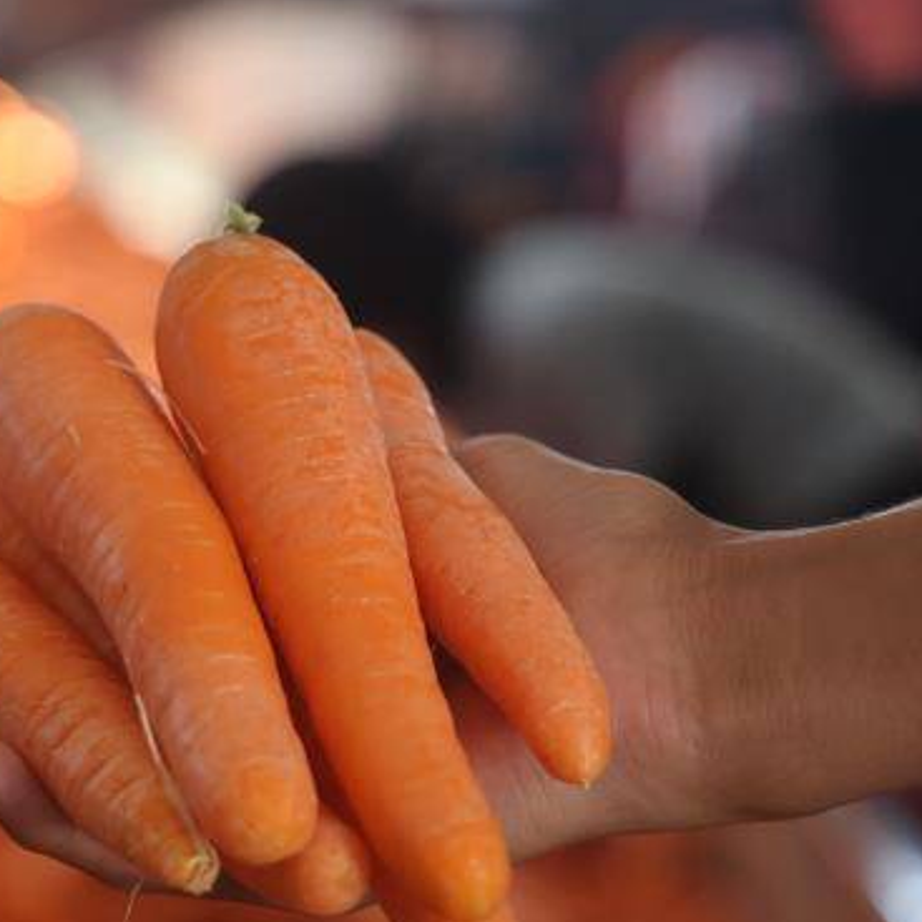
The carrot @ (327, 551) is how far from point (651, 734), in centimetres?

Approximately 6.8 centimetres

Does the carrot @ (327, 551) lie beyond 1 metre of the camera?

No

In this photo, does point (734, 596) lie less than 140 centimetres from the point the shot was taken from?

Yes

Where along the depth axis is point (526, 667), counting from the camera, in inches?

Approximately 22.7 inches

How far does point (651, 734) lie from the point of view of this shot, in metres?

Approximately 0.595 metres

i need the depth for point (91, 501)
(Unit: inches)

Approximately 23.0 inches

